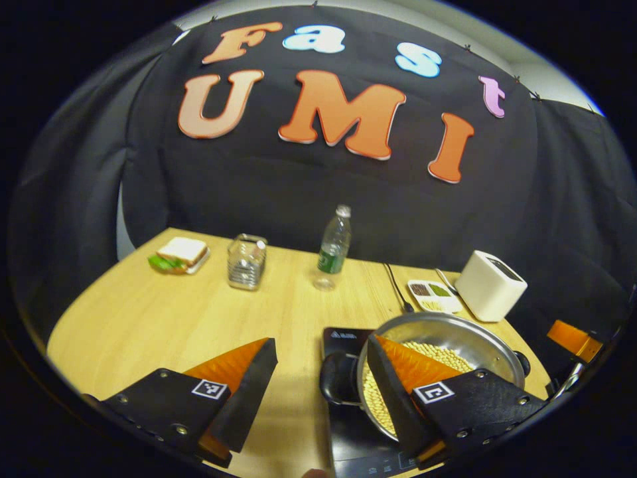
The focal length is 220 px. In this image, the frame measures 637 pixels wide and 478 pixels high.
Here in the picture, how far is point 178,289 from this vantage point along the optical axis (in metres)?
0.386

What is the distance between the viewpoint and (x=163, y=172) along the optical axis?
65.1cm

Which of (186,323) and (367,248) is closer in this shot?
(186,323)

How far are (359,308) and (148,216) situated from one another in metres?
0.906

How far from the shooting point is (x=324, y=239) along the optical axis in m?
0.494

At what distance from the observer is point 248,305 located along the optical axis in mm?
406

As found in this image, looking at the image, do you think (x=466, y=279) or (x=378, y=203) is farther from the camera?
(x=378, y=203)

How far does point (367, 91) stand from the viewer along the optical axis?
516mm

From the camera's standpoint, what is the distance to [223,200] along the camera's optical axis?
709 mm

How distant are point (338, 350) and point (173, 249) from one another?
459 mm

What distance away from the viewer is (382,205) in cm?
70.9

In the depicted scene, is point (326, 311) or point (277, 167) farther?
point (277, 167)

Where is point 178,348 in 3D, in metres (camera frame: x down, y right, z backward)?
(0.204, -0.236, -0.251)

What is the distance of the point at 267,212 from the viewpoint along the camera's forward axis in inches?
28.72

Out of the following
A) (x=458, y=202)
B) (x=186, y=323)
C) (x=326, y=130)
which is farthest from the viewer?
(x=458, y=202)

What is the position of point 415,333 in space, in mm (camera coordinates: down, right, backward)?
(175, 157, -289)

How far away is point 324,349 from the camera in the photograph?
10.66 inches

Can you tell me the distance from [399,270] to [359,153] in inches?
17.76

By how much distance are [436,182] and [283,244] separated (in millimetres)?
632

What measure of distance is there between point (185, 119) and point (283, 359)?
0.880 meters

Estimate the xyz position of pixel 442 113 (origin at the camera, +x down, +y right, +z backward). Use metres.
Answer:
(-0.507, 0.432, -0.529)

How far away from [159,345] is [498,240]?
1.275 meters

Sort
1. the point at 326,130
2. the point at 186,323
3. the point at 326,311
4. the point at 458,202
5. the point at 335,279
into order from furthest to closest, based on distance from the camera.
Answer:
the point at 458,202 → the point at 326,130 → the point at 335,279 → the point at 326,311 → the point at 186,323
